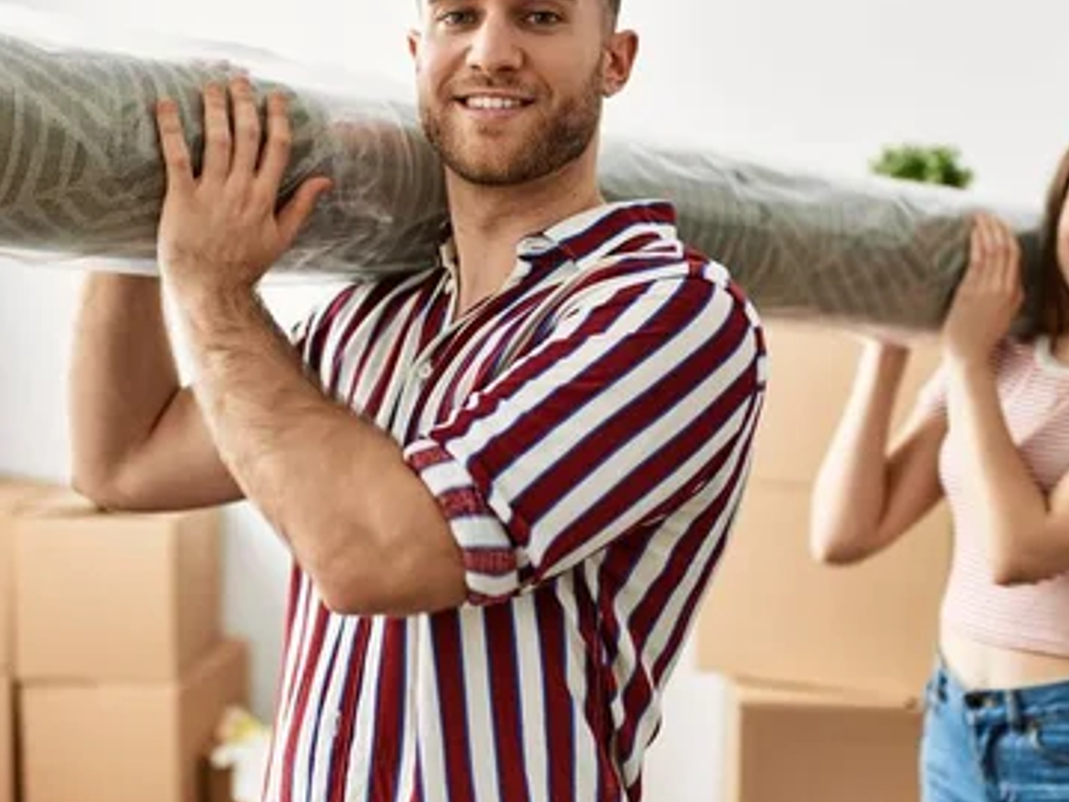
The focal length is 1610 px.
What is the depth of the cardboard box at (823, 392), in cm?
238.7
